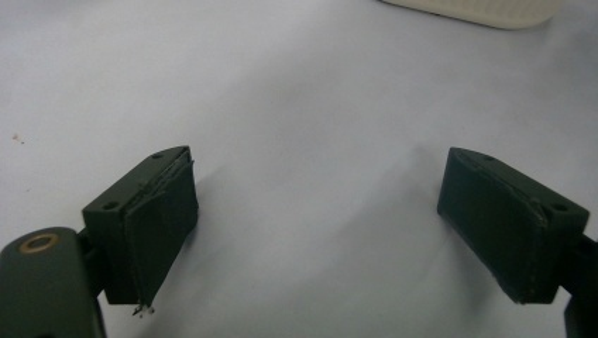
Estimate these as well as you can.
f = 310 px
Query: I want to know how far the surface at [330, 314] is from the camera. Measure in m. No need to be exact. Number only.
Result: 0.09
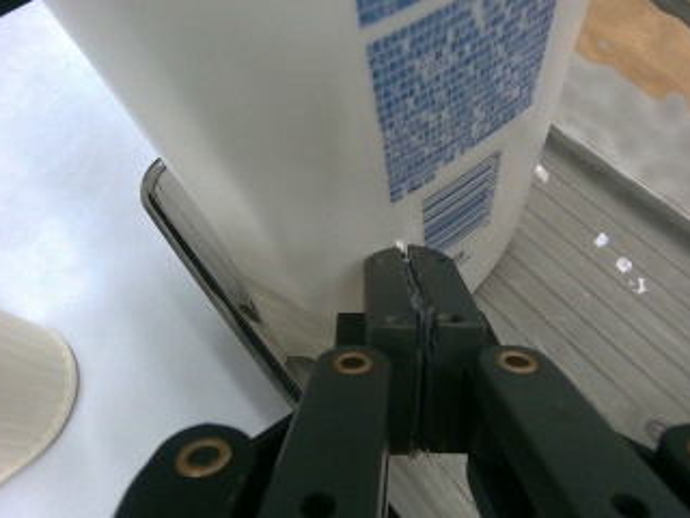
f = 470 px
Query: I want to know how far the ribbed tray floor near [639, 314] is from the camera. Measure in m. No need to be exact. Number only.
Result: 0.16
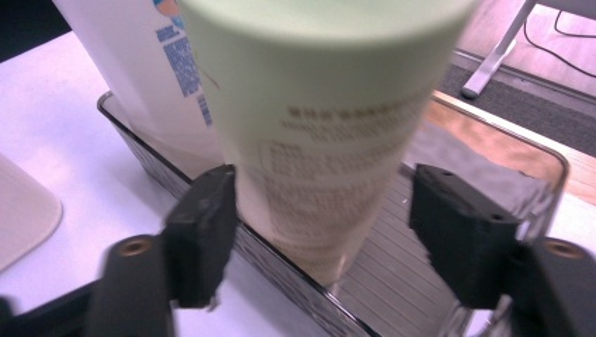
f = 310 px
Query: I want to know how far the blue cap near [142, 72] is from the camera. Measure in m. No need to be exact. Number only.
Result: 0.17
